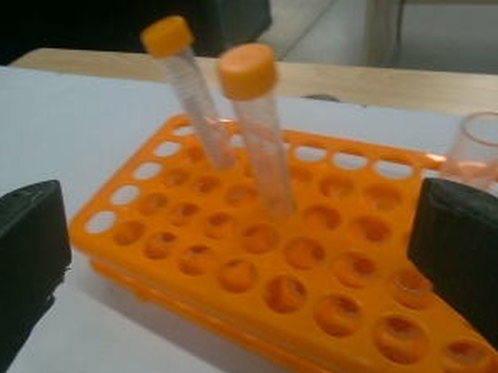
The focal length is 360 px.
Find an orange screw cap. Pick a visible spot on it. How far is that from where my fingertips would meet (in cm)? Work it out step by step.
Where the fingertips would meet: at (241, 217), depth ≈ 11.2 cm
Orange screw cap: at (167, 37), depth ≈ 16.3 cm
Forward = object depth − fingertip depth = 16.3 − 11.2 = 5.1 cm
Right of the fingertips ≈ -2.9 cm
Down from the fingertips ≈ -7.8 cm
Straight-line distance = √(forward² + right² + down²) = √(5.1² + (-2.9)² + (-7.8)²) = 9.8 cm
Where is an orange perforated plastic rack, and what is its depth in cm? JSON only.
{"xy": [302, 283], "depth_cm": 15.4}
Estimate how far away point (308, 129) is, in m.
0.304
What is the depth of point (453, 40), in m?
1.586
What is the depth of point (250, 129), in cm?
14.3
